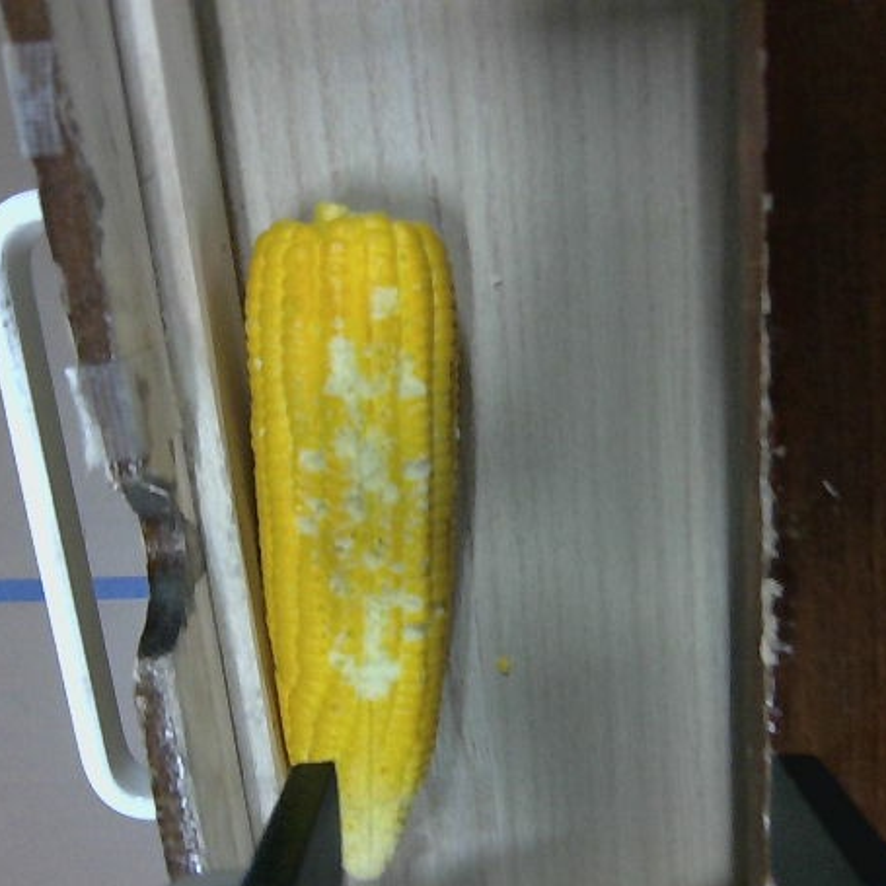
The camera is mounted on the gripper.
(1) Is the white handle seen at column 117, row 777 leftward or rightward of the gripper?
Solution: I'm going with left.
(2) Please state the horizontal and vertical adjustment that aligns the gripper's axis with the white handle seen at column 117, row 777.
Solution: Shift 112 mm to the left and 35 mm down.
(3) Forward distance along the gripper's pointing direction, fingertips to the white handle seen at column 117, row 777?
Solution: 81 mm more.
